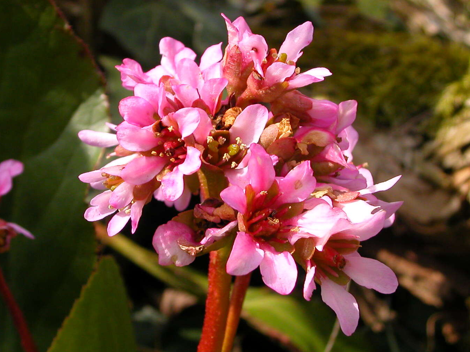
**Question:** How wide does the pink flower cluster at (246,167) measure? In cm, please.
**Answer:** Approximately 6.6 centimeters

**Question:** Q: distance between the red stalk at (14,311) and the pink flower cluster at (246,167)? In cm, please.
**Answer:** Approximately 8.4 centimeters

